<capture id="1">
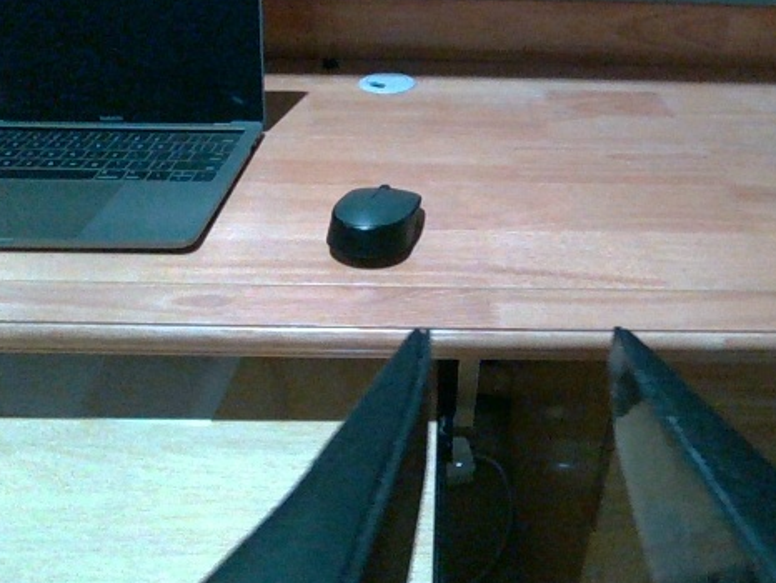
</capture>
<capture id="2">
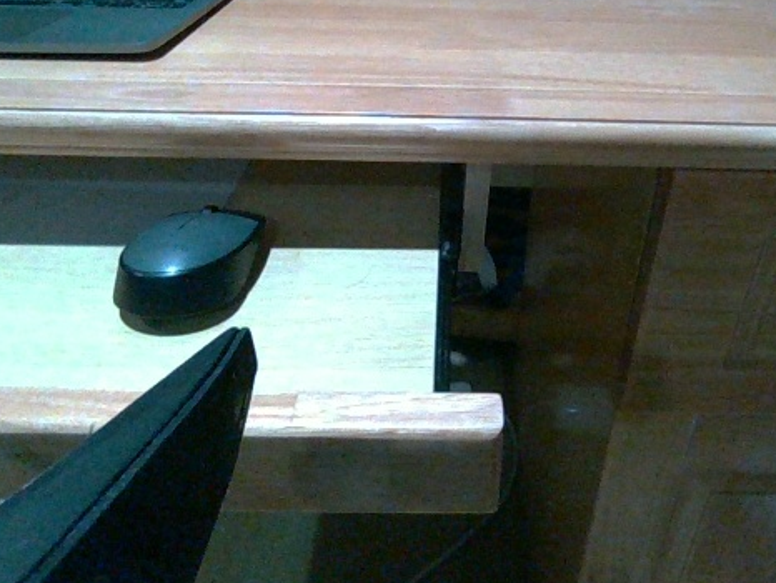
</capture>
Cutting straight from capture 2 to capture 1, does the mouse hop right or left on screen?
right

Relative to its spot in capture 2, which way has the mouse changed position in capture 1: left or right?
right

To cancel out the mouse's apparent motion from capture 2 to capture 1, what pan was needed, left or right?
right

